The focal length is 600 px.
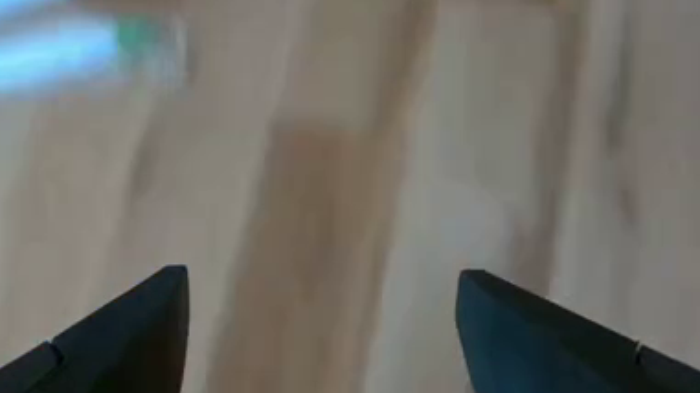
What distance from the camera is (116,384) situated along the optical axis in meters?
0.066

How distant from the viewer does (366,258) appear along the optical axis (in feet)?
0.569

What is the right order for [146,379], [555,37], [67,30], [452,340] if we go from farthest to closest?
[67,30], [555,37], [452,340], [146,379]

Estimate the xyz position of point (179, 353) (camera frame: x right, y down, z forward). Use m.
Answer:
(-0.028, 0.026, 0.095)

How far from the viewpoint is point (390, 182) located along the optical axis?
0.589 feet

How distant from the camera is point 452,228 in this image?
174 millimetres

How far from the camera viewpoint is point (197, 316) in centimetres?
17.3

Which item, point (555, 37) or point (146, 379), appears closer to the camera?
point (146, 379)

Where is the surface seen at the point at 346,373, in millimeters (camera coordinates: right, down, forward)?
(-1, 49, 164)

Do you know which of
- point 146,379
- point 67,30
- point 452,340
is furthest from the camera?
point 67,30

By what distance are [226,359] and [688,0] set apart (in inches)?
6.68

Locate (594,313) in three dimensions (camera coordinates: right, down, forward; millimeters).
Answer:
(63, 30, 164)

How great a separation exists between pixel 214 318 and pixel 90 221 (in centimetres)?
5.4

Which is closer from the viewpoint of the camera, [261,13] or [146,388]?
[146,388]

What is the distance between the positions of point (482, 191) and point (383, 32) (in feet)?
0.201

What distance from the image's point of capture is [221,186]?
18.5 cm

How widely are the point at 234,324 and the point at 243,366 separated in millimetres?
12

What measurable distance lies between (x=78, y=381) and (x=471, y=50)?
0.158 m

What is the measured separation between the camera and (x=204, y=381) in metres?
0.167

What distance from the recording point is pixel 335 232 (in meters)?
0.177

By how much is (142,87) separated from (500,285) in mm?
147

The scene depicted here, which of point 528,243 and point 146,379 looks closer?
point 146,379

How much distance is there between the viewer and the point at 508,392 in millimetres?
91
